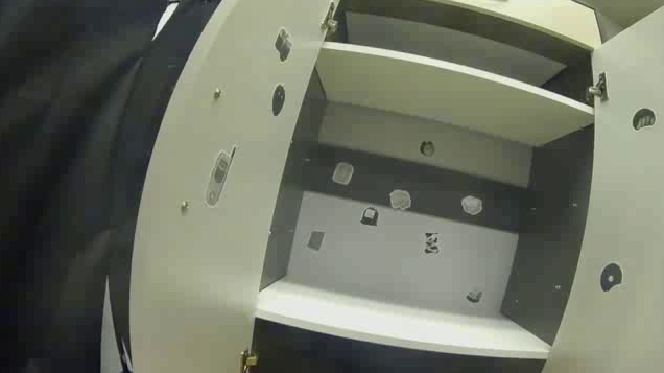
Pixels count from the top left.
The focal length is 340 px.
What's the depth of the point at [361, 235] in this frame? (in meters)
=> Estimated at 0.701m.
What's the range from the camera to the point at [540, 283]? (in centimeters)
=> 49.8cm, roughly.
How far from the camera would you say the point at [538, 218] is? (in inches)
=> 23.0in from the camera.
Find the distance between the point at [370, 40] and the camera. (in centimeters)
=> 69.9cm.
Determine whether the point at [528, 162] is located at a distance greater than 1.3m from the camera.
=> Nope.
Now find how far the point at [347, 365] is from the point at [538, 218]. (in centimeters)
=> About 53.2cm, straight-line.
